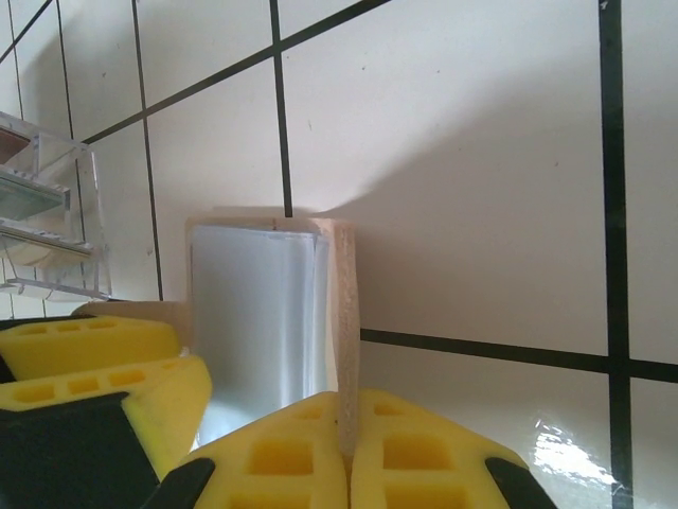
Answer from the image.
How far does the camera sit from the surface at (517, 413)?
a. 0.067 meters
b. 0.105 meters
b
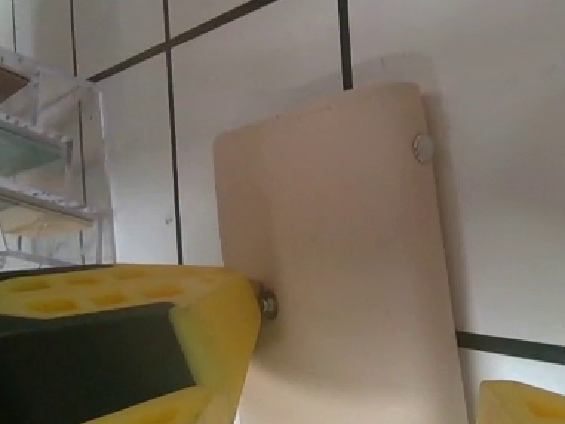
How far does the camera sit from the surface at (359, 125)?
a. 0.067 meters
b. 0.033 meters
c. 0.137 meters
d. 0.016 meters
c
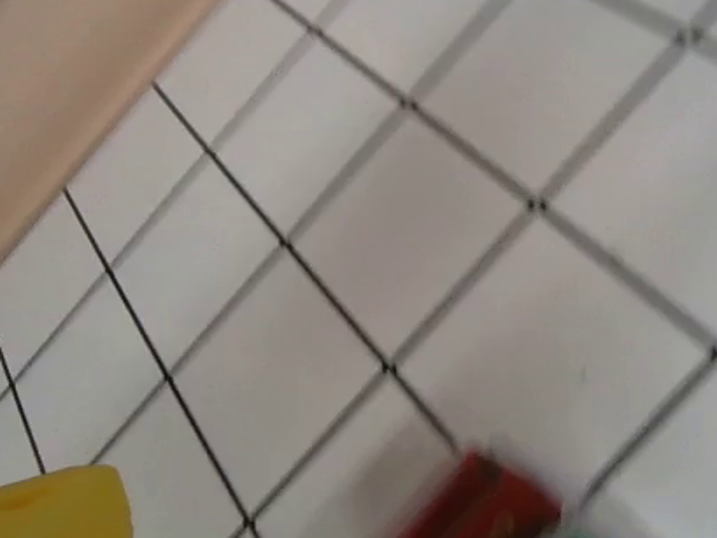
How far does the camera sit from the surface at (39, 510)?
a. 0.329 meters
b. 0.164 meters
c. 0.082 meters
c
